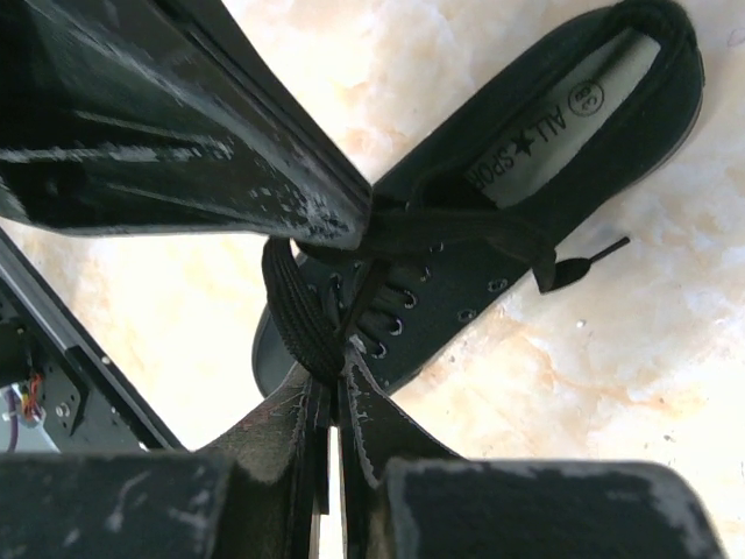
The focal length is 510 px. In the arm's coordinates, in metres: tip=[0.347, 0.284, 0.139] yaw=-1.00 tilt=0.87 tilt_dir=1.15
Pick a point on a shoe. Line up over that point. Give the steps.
Shoe: pixel (580, 119)
Where the gripper would land: (434, 304)
Offset right in the image ≈ 0.051 m
Offset up in the image ≈ 0.073 m
Image right, in the arm's axes = (cos(yaw), sin(yaw)) = (cos(-1.00), sin(-1.00)) = (0.540, -0.841)
Image up, in the arm's axes = (-sin(yaw), cos(yaw)) = (0.841, 0.540)
Move = offset right × image right + offset up × image up = 0.051 × (0.540, -0.841) + 0.073 × (0.841, 0.540) = (0.089, -0.003) m
Target = tip + move = (0.347, 0.284) + (0.089, -0.003) = (0.436, 0.281) m
Length of the move = √(0.089² + (-0.003)²) = 0.089 m
Already lined up (within 0.02 m)? 0.089 ≥ 0.02, so no
